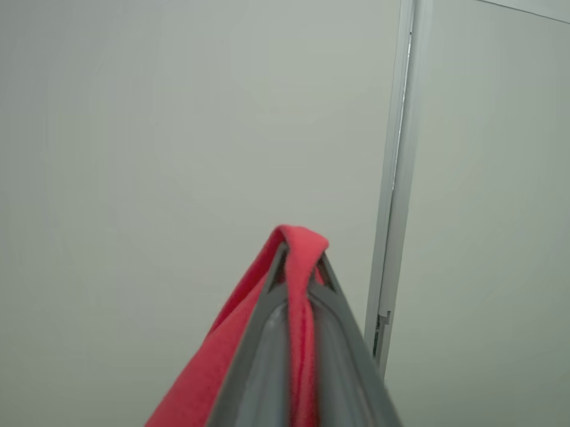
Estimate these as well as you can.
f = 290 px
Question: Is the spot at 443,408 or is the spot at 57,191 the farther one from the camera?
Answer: The spot at 443,408.

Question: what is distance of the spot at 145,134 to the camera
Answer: About 60.1 centimetres.

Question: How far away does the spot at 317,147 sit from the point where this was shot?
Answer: About 62.9 centimetres.

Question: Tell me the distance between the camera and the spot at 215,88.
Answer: About 60.4 centimetres.

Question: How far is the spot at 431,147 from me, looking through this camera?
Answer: About 64.1 centimetres.

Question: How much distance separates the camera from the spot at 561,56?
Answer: About 63.7 centimetres.

